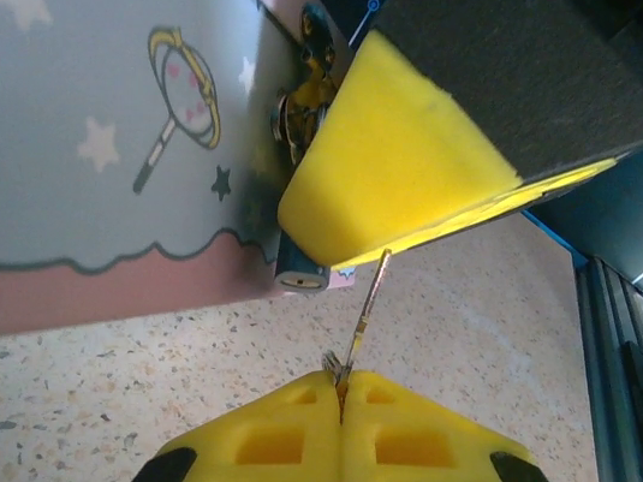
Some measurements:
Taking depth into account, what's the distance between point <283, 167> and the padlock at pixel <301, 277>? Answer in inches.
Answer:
Around 1.1 in.
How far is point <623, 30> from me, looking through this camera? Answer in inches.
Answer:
Estimated at 2.9 in.
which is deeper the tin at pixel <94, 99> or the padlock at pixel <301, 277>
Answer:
The padlock sits farther back.
